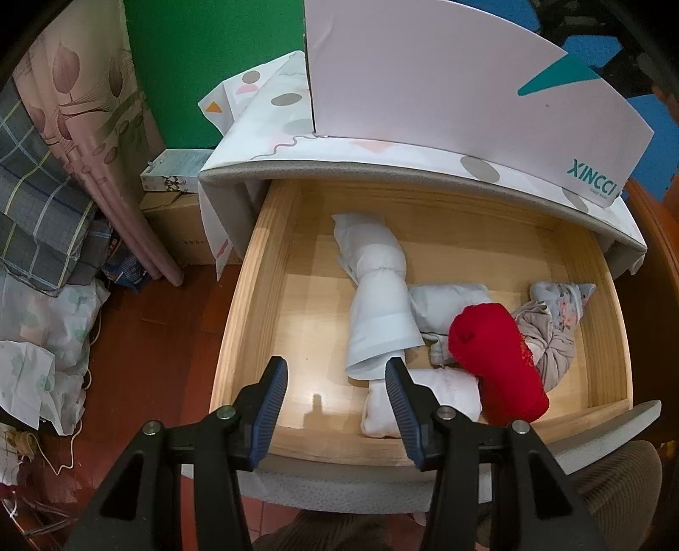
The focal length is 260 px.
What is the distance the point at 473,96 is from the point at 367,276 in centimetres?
15.7

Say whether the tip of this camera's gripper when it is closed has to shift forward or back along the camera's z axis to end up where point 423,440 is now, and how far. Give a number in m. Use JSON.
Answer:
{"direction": "back", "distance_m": 0.064}

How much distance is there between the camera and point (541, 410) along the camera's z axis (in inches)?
5.79

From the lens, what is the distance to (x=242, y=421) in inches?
2.89

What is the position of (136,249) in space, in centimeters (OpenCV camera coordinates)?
(-47.9, -10.2, 48.4)

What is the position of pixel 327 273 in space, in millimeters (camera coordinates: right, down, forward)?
(-8, -19, 266)

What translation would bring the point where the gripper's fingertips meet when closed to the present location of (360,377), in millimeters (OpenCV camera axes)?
(18, 28, 53)

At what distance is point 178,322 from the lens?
0.574m

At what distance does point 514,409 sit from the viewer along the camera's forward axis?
14.9 cm

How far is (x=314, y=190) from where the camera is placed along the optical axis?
309 millimetres

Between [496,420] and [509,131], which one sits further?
[496,420]

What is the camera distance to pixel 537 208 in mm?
144

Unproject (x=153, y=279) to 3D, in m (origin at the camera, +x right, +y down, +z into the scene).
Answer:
(-0.527, -0.036, 0.620)

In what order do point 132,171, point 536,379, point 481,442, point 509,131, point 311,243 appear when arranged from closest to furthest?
point 481,442 < point 509,131 < point 536,379 < point 311,243 < point 132,171

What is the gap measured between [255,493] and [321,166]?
0.601 ft

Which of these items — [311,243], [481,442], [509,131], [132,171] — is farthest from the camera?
[132,171]

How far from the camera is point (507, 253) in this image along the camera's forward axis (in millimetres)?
273

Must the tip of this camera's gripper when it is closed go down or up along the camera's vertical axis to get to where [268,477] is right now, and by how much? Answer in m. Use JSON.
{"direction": "down", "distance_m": 0.049}

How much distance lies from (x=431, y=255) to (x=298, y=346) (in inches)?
6.76

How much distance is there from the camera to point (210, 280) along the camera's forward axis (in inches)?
24.60

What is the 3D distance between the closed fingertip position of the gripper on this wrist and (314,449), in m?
0.058

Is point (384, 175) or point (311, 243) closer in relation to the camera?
point (384, 175)

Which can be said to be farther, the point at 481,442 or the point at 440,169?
the point at 440,169

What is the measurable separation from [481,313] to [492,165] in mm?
110

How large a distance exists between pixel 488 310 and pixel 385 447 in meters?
0.117

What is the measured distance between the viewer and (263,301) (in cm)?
20.5

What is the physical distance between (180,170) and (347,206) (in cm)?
42.1
